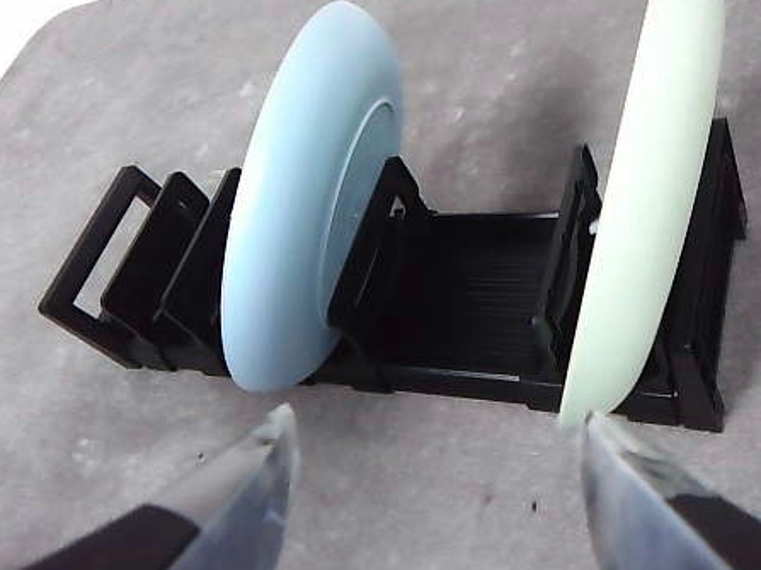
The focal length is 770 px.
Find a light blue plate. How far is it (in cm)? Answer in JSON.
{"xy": [329, 126], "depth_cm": 31.7}
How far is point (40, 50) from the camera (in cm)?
94.1
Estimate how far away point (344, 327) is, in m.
0.39
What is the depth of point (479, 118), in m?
0.54
